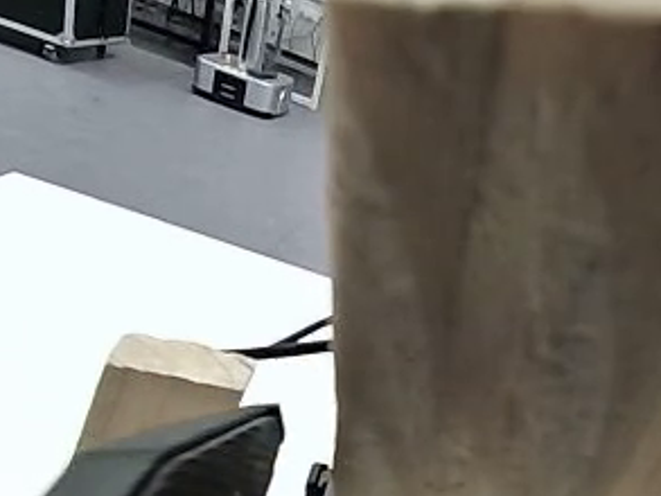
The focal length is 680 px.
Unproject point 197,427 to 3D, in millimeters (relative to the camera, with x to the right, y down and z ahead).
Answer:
(-16, 22, 86)

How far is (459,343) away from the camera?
2.48 inches

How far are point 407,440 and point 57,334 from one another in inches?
23.12

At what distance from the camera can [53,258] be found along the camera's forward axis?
0.727 metres

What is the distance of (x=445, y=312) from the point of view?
6.2 cm

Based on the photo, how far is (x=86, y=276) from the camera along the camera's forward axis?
714 millimetres

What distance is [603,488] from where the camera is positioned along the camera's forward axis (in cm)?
6.7

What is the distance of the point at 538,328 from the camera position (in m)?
0.059

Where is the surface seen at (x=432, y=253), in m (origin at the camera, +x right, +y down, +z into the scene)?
(0.009, 0.000, 0.060)

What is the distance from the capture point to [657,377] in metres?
0.056

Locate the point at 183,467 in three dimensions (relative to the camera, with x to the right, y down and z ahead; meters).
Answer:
(-0.015, 0.023, 0.072)

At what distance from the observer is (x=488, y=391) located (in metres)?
0.065

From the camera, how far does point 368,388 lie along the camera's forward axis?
7.0cm
